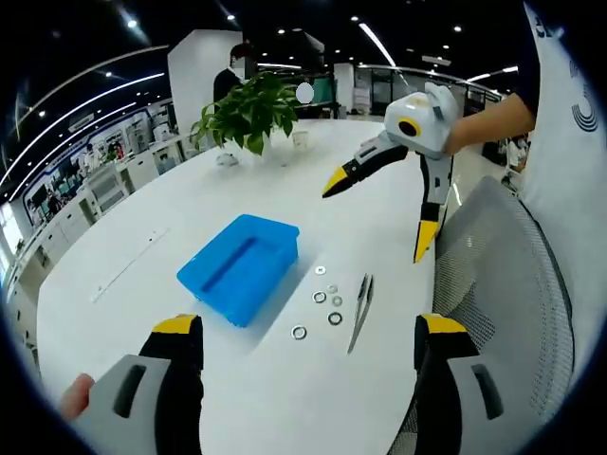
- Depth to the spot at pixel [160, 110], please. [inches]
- Roughly 132.5 inches from the viewpoint.
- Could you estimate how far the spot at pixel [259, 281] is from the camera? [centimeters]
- 23.9 centimeters, roughly.
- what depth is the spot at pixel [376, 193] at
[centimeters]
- It's 48.3 centimeters away.
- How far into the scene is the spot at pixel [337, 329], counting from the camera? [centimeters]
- Maybe 22.7 centimeters.
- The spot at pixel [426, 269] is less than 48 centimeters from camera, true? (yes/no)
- yes
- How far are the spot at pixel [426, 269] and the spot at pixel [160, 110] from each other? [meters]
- 5.845 meters or so.
